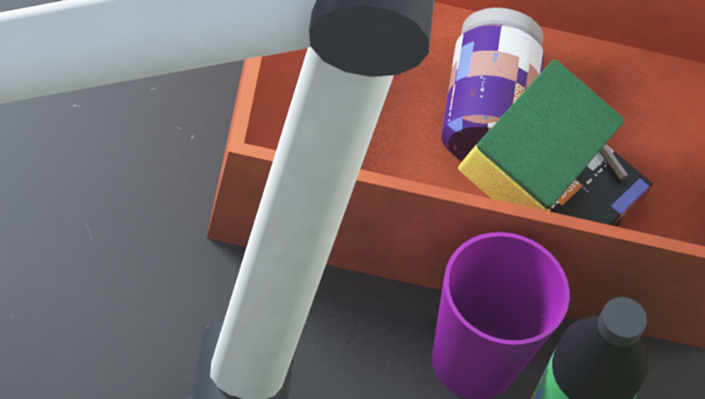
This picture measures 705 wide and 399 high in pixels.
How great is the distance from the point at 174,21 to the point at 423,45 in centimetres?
13.2

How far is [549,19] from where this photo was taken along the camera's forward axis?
2.178 metres

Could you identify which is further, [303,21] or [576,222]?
[576,222]

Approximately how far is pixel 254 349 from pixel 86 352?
24.7 centimetres

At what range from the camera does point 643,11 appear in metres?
2.151

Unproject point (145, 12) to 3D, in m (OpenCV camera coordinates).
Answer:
(-0.109, -0.098, 1.477)

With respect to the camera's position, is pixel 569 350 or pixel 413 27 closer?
pixel 413 27

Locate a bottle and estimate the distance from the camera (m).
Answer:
(599, 356), 1.863 m

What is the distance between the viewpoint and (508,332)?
2027 millimetres

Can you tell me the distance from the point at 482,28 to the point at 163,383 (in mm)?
366

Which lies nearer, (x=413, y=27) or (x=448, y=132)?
(x=413, y=27)

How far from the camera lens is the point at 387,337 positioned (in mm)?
2025

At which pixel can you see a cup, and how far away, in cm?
(500, 306), 201.5 cm

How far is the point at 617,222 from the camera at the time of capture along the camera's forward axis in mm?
2088

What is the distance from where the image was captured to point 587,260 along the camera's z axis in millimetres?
1989

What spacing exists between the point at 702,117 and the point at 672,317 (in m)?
0.203

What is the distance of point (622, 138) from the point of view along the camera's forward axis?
2146mm

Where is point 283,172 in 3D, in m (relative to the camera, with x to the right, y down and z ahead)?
(-0.040, -0.015, 1.603)

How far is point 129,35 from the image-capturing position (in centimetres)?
147.8
